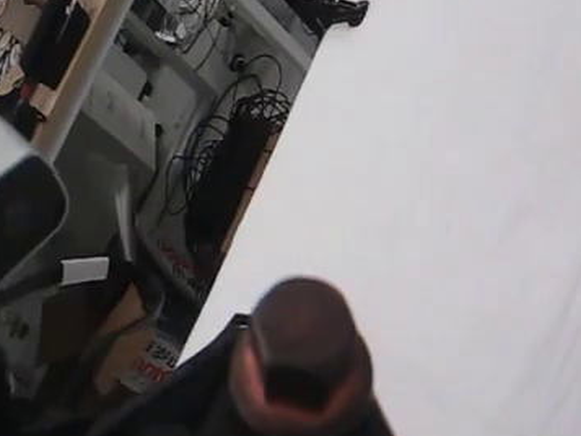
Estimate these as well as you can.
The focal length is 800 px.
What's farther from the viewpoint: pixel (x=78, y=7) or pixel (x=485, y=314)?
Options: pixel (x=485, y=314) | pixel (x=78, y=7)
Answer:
pixel (x=78, y=7)
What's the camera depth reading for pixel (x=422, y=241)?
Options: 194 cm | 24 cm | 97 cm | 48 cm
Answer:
48 cm
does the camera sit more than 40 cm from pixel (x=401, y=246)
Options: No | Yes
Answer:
Yes
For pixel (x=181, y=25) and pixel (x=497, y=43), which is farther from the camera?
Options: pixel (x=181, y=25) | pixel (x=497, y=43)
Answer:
pixel (x=181, y=25)
